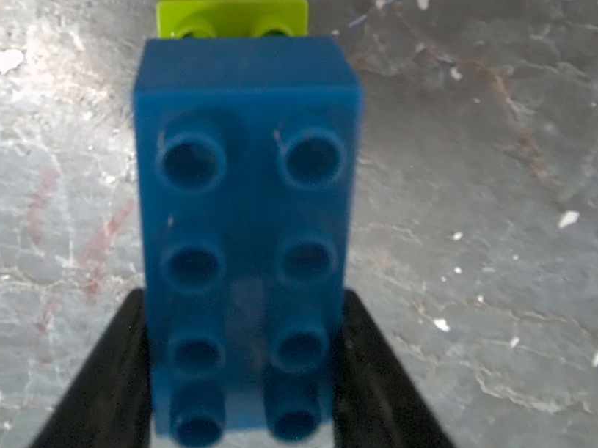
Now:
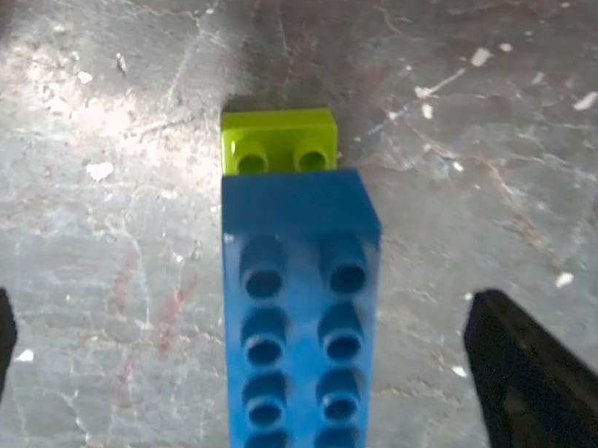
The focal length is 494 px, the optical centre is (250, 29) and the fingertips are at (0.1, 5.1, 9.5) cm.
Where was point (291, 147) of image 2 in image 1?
[248, 26]
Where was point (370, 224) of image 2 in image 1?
[345, 90]
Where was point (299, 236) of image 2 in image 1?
[248, 104]
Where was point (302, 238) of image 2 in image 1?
[252, 107]
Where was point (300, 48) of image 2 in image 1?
out of view
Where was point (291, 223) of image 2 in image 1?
[237, 88]
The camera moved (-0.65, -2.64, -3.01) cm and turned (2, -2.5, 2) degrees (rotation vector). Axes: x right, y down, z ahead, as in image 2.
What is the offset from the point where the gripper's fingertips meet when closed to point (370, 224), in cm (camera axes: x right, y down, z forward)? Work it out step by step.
Same point in image 1: (345, 90)
Lens distortion: small, but non-square pixels can throw off triangulation
Estimated depth ≈ 9.8 cm
Right of the camera ≈ 2.4 cm
Down from the camera ≈ 3.6 cm
From the fingertips = (right, down, depth) - fingertips = (2.4, 3.6, 9.8) - (0.1, 5.1, 9.5) = (2.3, -1.5, 0.3) cm
Would closing now pinch that exact spot? maybe
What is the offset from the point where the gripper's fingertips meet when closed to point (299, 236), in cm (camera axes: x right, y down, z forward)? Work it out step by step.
Same point in image 1: (248, 104)
Lens distortion: small, but non-square pixels can throw off triangulation
Estimated depth ≈ 9.6 cm
Right of the camera ≈ 1.0 cm
Down from the camera ≈ 3.7 cm
From the fingertips = (right, down, depth) - fingertips = (1.0, 3.7, 9.6) - (0.1, 5.1, 9.5) = (0.9, -1.4, 0.1) cm
Would closing now pinch that exact spot? maybe
